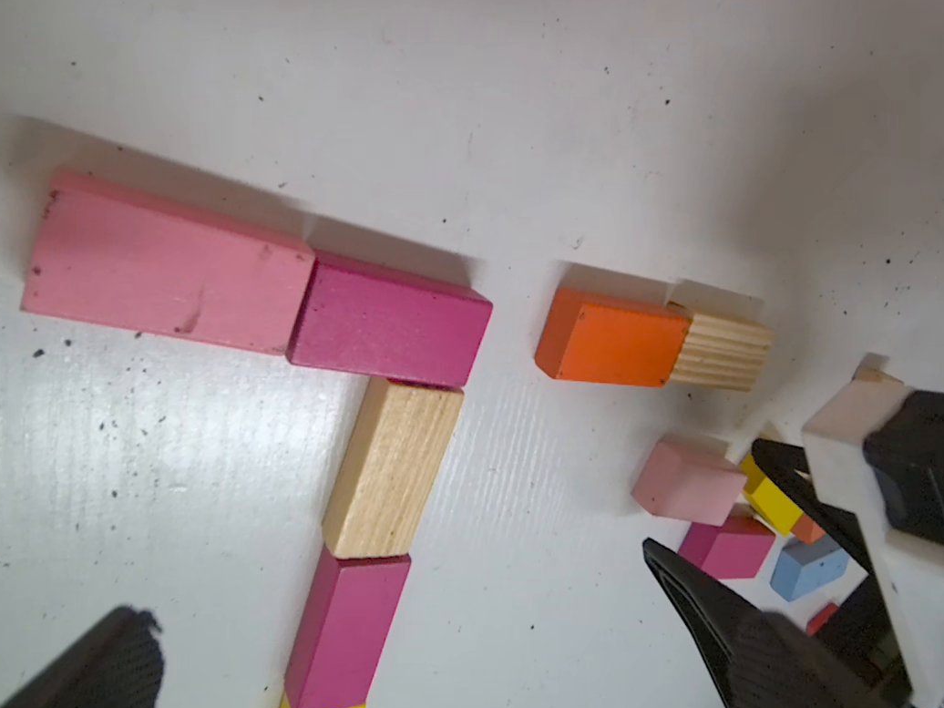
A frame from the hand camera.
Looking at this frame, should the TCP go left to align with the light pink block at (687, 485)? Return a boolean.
False
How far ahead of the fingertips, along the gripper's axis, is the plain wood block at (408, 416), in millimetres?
95
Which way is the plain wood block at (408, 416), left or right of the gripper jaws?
left
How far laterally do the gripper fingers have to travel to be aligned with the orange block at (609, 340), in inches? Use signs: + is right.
2.3
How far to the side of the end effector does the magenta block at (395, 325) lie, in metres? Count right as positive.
-0.016
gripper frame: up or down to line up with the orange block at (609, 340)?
down
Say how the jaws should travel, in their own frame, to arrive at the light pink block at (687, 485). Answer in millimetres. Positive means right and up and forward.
(110, -115, 155)
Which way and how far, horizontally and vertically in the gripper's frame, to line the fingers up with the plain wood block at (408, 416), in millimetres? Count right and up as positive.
(-14, -32)
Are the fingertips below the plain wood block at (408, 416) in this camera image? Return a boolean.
True
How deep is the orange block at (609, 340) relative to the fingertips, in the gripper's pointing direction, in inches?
5.2
